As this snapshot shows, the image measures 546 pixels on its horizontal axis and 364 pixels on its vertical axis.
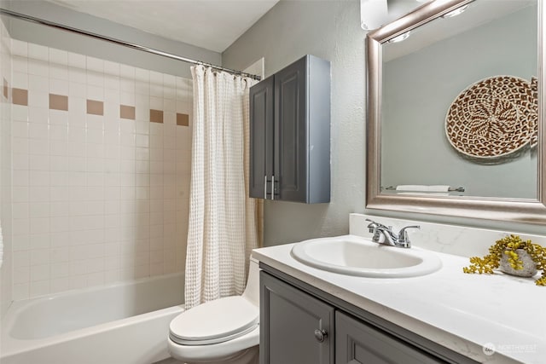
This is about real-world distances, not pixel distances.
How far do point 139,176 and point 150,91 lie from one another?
0.74 metres

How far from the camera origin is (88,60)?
217 centimetres

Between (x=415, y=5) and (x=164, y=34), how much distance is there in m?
2.04

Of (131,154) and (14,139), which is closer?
(14,139)

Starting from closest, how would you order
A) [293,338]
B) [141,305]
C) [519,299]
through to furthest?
[519,299], [293,338], [141,305]

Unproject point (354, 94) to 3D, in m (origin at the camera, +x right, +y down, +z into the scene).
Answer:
(0.41, -0.44, 1.43)

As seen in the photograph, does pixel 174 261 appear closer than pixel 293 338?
No

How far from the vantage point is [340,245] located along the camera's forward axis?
1.26 meters

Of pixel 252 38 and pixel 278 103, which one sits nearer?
pixel 278 103

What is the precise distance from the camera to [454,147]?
1.07 m

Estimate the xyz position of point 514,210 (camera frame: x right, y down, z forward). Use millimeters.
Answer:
(761, 92, 896)

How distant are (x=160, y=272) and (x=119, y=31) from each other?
2026mm

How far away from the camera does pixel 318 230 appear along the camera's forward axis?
5.49 ft

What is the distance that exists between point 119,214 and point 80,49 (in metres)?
1.28

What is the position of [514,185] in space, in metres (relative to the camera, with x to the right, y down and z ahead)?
(0.77, 0.01, 0.91)

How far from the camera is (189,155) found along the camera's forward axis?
2.61 meters

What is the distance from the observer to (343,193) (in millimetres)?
1502

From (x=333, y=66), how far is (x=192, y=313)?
155 cm

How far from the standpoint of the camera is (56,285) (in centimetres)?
205

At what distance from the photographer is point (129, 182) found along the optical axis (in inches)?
91.4

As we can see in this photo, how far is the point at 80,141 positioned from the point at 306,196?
1791mm

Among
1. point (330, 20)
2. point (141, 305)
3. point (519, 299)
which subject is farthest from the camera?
point (141, 305)

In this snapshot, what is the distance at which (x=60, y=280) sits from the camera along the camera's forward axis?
6.77 feet
